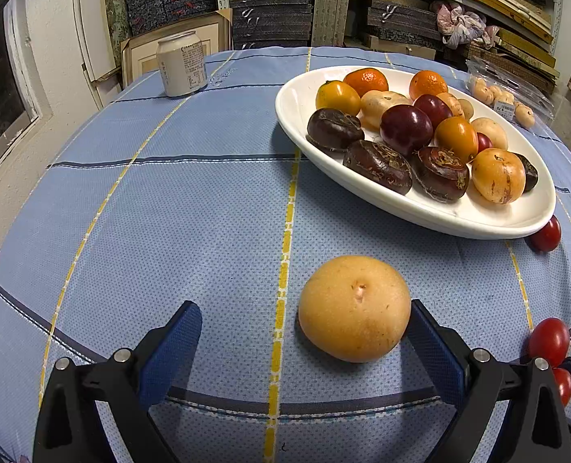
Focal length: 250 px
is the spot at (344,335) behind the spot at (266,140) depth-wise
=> no
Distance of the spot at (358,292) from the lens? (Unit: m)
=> 0.084 m
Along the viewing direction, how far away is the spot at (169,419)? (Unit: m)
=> 0.083 m
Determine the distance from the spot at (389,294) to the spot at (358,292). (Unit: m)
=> 0.012 m
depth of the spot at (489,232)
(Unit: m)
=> 0.092 m
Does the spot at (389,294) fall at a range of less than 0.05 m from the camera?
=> no
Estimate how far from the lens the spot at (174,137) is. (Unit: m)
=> 0.218 m
